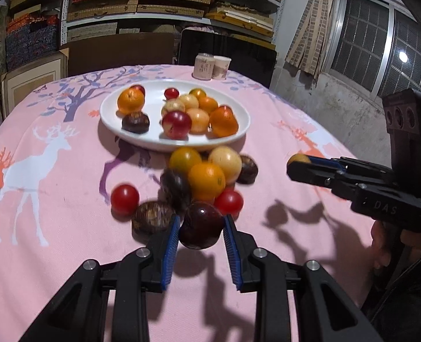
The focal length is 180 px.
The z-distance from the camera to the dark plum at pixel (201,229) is 105 millimetres.
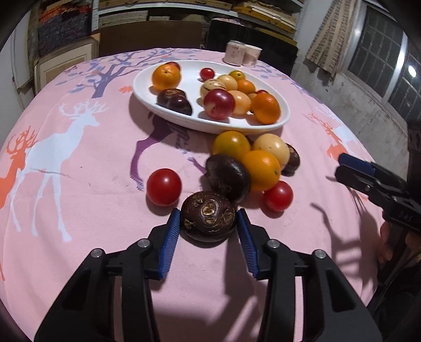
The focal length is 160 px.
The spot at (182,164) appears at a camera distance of 161 millimetres.
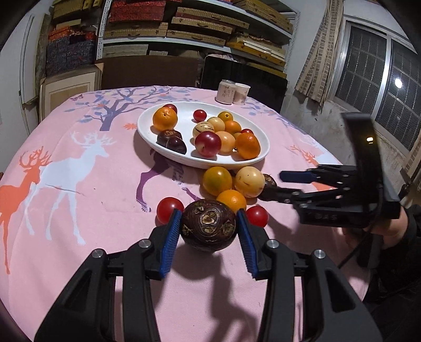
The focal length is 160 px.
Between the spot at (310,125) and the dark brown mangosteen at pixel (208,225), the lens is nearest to the dark brown mangosteen at pixel (208,225).
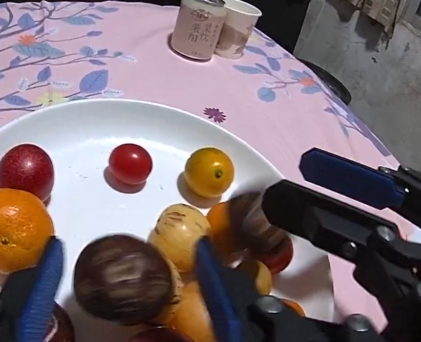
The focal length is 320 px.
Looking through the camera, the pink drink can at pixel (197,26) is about 393 millimetres away.
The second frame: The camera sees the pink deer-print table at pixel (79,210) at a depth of 104 millimetres.
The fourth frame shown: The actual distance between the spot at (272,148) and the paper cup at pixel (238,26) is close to 209 millimetres.
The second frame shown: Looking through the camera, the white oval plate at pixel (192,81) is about 278 millimetres away.
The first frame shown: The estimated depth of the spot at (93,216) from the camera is 142 millimetres.
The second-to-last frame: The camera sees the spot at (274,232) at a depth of 180 millimetres.
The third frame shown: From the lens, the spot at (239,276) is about 131 millimetres away.
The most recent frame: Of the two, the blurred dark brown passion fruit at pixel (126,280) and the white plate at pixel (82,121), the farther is the white plate.
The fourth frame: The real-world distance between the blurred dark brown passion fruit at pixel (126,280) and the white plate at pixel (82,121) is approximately 151 millimetres.
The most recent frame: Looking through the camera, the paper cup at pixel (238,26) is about 434 millimetres away.
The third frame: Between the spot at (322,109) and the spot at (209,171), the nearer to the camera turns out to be the spot at (209,171).
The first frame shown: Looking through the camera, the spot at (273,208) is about 199 millimetres away.
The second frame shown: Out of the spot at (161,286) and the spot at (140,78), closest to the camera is the spot at (161,286).
